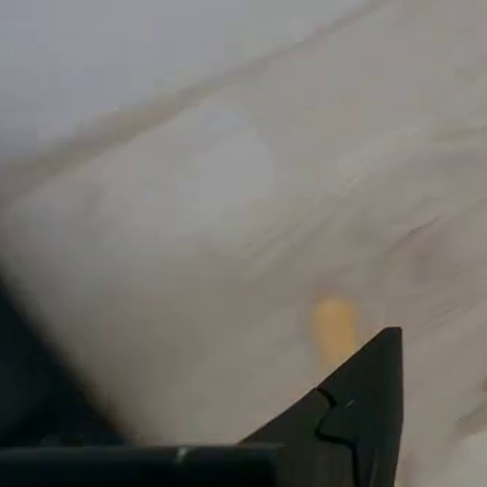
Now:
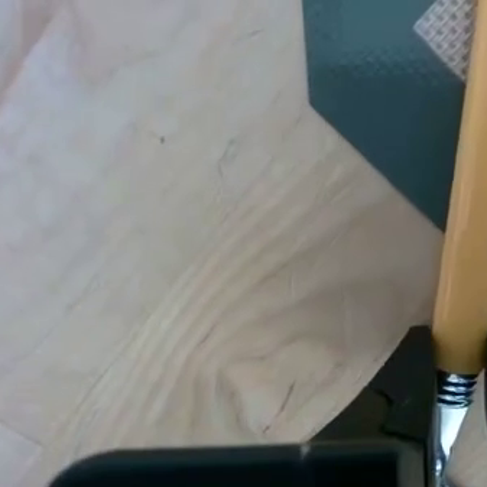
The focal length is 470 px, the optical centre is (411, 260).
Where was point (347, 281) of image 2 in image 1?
[482, 124]
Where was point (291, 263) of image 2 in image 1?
[461, 105]
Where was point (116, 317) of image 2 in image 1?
[369, 97]
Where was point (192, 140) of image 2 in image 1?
[444, 31]
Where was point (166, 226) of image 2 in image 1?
[415, 64]
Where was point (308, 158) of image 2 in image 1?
out of view
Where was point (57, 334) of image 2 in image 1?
[335, 94]
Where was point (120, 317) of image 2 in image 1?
[371, 98]
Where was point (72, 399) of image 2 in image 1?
[323, 131]
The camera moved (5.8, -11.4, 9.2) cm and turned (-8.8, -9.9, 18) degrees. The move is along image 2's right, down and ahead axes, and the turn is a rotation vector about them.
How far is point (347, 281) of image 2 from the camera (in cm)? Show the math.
Same point in image 1: (482, 124)
Lens distortion: small
Corrected for the turn = (482, 124) rotated by (8.8, 9.9, -18) degrees = (511, 5)
Shift in y = 5 - 281 = -276 px
Pixels from centre = 5 - 260 = -255 px
Depth = (focal length · move down - pixels from centre · move ahead) / shift = (470 · (-11.4) - (-255) · 9.2) / (-276) = (-5358 - (-2346)) / (-276) = -3012 / (-276) = 10.9 cm
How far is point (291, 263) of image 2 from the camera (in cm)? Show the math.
Same point in image 1: (461, 105)
Lens distortion: small
Corrected for the turn = (461, 105) rotated by (8.8, 9.9, -18) degrees = (483, -7)
Shift in y = -7 - 263 = -270 px
Pixels from centre = -7 - 260 = -267 px
Depth = (focal length · move down - pixels from centre · move ahead) / shift = (470 · (-11.4) - (-267) · 9.2) / (-270) = (-5358 - (-2456.4)) / (-270) = -2901.6 / (-270) = 10.7 cm
